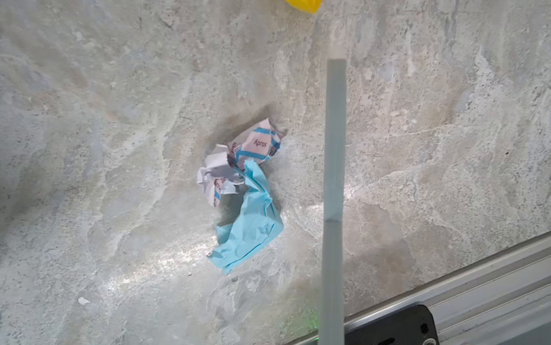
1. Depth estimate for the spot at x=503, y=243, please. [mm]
236 mm
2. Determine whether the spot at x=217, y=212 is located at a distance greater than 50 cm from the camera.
no
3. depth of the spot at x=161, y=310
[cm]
24.3 cm
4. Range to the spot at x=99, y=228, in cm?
22.5 cm
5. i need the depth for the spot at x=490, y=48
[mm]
197 mm
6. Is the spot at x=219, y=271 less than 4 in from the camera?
no
